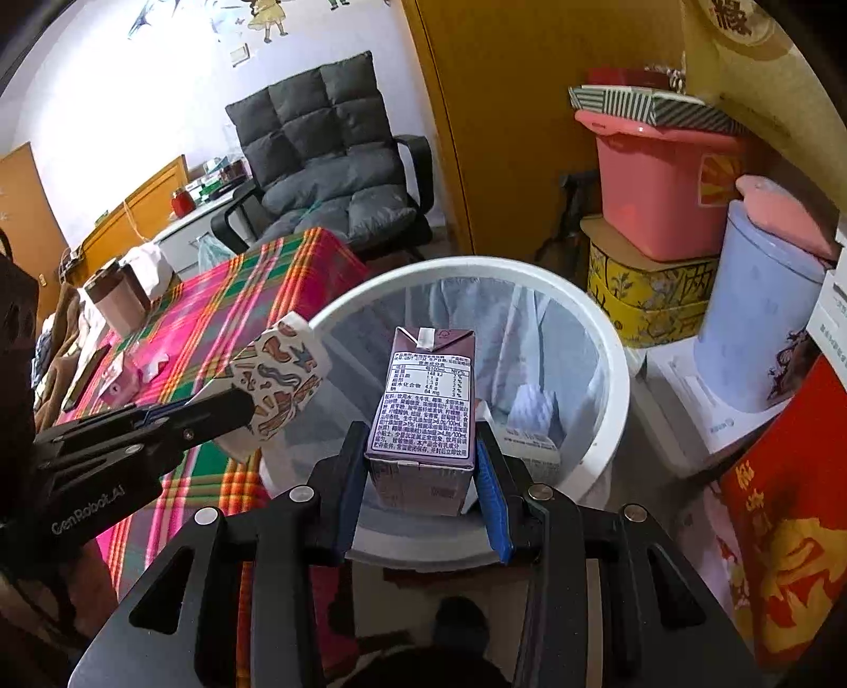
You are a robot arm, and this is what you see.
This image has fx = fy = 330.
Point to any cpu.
I can't tell, because I don't see any cpu.

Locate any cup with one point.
(280, 381)

